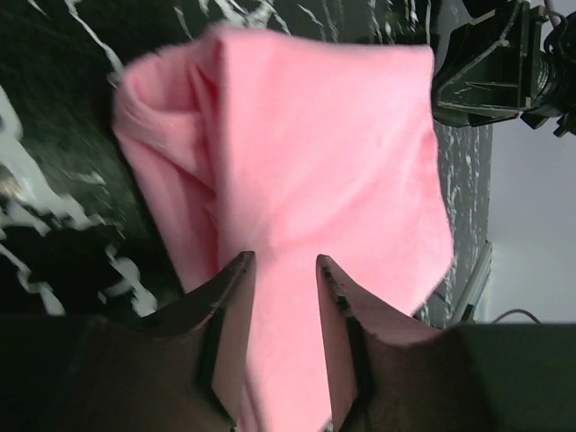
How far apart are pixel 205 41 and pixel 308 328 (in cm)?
14.2

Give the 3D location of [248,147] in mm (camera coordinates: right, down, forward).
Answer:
(-17, -30, 147)

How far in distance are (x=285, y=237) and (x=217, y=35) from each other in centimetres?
9.2

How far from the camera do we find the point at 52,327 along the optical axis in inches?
1.29

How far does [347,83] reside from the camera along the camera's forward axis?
7.80 inches

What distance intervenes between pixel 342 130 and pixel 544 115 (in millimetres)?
298

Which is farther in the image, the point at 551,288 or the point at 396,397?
the point at 551,288

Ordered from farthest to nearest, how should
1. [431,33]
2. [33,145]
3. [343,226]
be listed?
1. [431,33]
2. [343,226]
3. [33,145]

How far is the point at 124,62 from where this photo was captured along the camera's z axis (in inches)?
4.59

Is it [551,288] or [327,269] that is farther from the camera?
[551,288]

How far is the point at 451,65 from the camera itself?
0.318 metres

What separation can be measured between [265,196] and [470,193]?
0.495m

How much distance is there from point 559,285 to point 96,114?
92.4cm

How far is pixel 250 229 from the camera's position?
15.4 cm

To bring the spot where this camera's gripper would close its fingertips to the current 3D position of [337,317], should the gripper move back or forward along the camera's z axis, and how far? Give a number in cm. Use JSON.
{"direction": "back", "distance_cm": 4.8}

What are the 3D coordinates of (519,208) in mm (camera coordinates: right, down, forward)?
(478, -23, 721)

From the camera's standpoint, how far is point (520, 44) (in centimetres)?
30.4

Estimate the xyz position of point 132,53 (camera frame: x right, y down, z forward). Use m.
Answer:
(-0.053, -0.057, 0.118)

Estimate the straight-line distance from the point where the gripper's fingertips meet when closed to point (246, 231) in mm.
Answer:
22

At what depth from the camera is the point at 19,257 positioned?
0.100 meters

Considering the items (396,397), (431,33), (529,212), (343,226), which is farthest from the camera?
(529,212)

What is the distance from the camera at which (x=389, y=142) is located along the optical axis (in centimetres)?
24.7

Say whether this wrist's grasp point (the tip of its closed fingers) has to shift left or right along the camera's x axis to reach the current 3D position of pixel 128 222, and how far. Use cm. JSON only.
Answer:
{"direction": "left", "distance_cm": 5.5}

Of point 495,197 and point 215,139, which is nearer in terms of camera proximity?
point 215,139

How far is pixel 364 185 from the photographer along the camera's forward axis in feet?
0.739

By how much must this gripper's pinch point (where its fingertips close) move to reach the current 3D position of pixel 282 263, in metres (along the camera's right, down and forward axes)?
(-0.002, 0.002, 0.022)

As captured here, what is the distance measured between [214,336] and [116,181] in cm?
7.1
